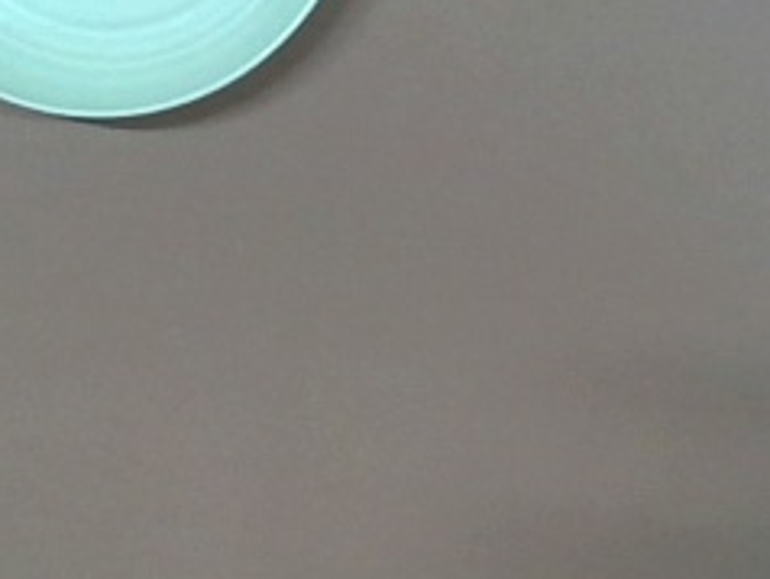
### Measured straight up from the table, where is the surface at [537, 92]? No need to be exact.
0 in

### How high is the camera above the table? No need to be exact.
22 in

